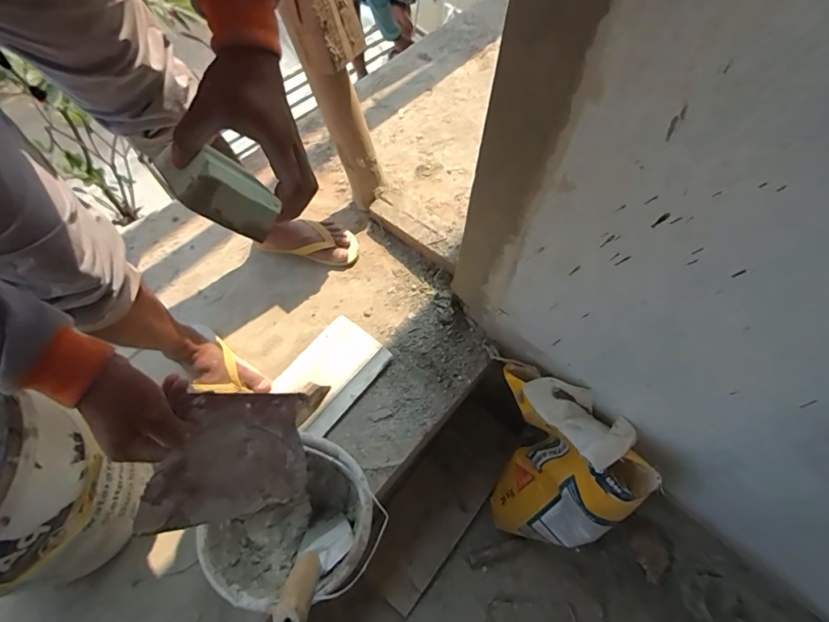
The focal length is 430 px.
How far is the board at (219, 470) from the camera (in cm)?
44.7
